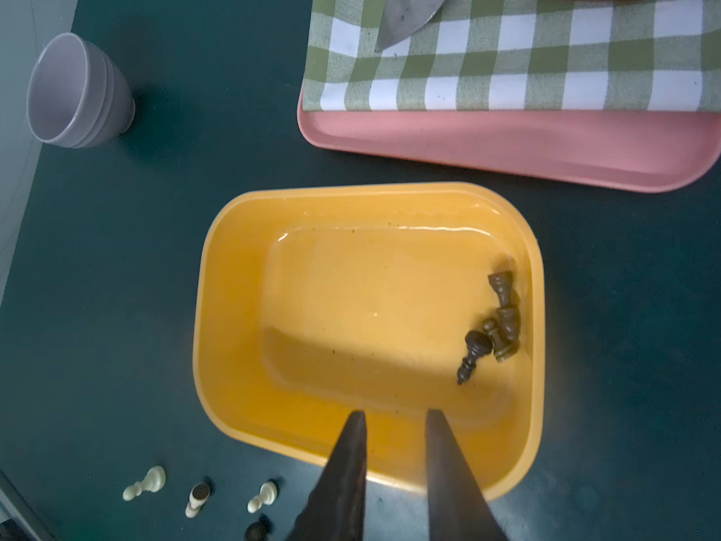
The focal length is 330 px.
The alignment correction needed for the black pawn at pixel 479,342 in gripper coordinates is 2.5 inches to the right and 2.8 inches down.
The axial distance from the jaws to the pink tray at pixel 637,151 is 6.1 inches.
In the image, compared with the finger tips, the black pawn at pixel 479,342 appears higher.
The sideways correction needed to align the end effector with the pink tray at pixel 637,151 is 6.3 inches to the right.
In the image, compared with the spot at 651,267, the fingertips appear lower.
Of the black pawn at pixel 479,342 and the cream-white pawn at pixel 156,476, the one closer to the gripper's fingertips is the black pawn.
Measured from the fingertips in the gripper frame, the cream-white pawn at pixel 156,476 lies 9.3 inches to the left, 10.3 inches down and 5.5 inches forward.
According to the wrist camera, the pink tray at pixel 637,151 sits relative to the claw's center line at 1.6 inches up.
